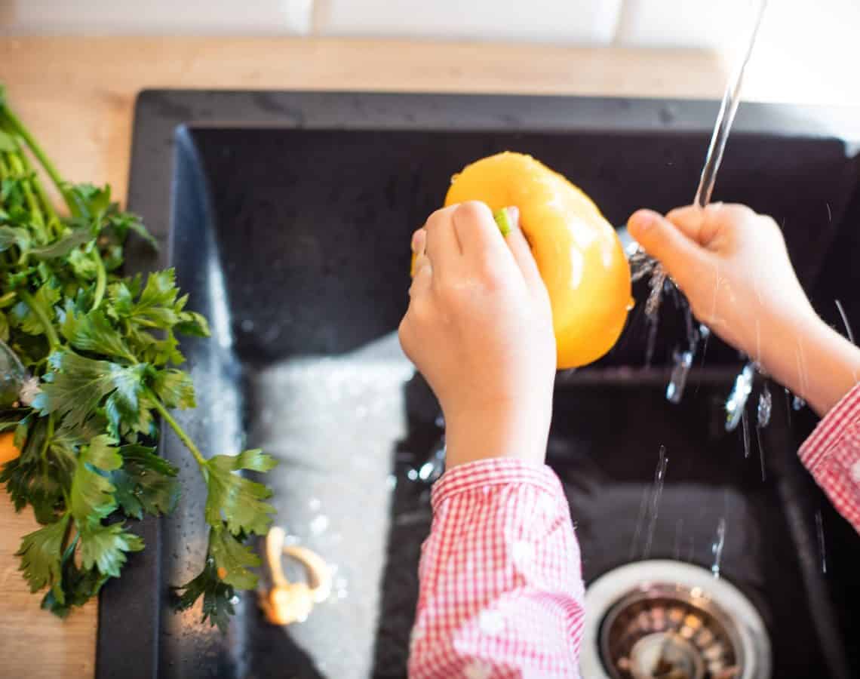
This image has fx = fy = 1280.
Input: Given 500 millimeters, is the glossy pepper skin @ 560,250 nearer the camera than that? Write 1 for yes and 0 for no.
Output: 0
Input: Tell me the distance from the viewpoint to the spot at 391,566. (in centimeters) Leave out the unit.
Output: 78.4
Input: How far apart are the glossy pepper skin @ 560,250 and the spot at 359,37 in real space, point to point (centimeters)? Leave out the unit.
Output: 23.6
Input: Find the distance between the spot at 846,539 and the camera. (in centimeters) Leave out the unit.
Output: 76.5
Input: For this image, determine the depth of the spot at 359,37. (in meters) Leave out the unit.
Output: 0.804
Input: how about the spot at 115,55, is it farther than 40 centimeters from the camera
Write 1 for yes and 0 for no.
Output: 1
